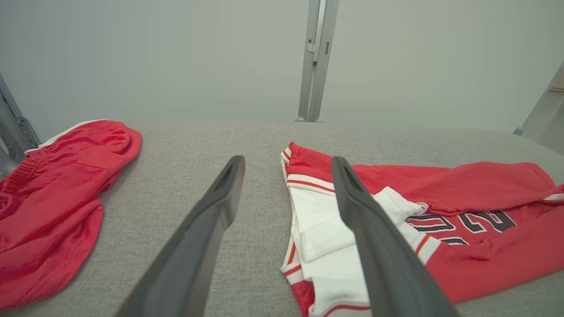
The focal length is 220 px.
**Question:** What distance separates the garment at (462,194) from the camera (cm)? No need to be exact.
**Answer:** ~27 cm

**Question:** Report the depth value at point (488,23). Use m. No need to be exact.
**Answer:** ~0.66 m

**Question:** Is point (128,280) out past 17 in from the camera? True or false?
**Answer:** False

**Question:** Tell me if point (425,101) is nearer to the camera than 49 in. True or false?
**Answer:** True

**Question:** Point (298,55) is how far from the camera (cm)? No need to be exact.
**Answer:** ~69 cm

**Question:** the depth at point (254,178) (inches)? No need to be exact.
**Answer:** ~12 in

